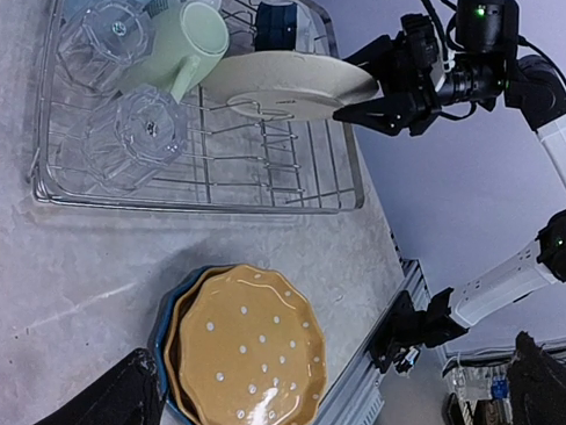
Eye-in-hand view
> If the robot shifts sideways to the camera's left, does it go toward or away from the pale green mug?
toward
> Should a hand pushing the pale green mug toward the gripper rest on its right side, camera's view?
no
